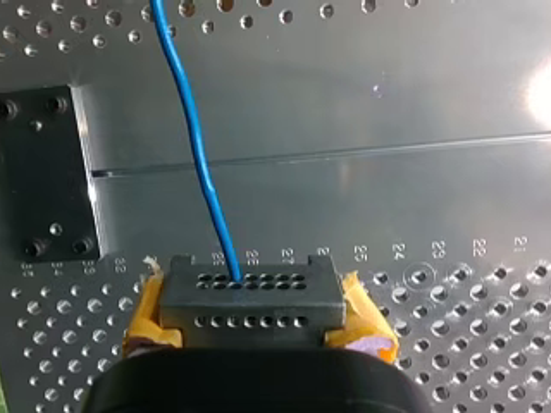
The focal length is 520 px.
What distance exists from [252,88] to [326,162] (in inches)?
2.16

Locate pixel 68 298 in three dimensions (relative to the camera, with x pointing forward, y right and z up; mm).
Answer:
(310, -127, -56)

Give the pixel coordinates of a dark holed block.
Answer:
(253,300)

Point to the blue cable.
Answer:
[193,136]

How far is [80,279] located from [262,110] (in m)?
0.149

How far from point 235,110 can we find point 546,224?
0.556 ft

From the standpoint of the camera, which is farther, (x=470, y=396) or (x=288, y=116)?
(x=470, y=396)

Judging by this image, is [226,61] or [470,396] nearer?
[226,61]

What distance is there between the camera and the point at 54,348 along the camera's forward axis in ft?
1.045

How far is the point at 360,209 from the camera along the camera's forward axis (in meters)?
0.281

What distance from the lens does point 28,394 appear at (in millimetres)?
328

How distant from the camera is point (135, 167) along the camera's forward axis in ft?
0.946

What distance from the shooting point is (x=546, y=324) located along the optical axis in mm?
284

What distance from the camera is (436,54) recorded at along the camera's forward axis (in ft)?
0.856

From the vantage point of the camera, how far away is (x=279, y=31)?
0.265 meters

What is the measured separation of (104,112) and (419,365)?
0.226 m

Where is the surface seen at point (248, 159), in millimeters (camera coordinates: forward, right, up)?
(281, -15, 26)

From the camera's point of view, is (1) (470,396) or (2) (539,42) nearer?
(2) (539,42)

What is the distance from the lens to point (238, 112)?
0.276 meters
